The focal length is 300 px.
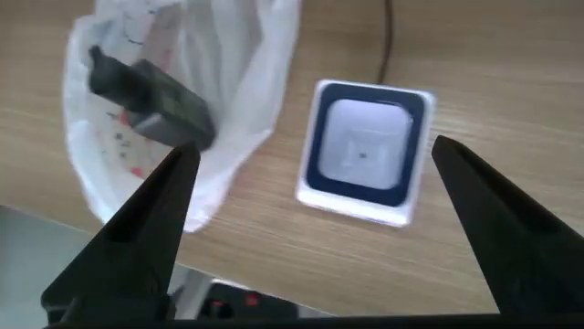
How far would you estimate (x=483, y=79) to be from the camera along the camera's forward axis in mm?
281

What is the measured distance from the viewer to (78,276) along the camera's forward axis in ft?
0.221

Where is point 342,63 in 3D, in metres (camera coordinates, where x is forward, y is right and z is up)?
(0.316, 0.054, 0.106)

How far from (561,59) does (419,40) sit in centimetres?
12.4

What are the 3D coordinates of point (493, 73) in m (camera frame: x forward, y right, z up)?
(0.280, 0.190, 0.085)

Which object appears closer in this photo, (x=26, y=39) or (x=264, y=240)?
(x=264, y=240)

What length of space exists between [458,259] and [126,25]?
431 millimetres

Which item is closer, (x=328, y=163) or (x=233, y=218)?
(x=328, y=163)

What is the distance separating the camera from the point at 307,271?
0.283m

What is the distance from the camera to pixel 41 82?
0.409m

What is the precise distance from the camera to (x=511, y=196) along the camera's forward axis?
89 millimetres

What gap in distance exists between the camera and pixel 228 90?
0.330 meters

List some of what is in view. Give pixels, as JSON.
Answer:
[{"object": "blue-framed window", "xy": [367, 150]}]

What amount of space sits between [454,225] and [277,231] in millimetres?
162

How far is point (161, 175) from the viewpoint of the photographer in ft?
0.329

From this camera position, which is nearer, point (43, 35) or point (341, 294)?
point (341, 294)

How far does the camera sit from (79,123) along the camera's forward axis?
27.5 centimetres

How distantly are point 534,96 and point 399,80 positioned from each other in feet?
0.388
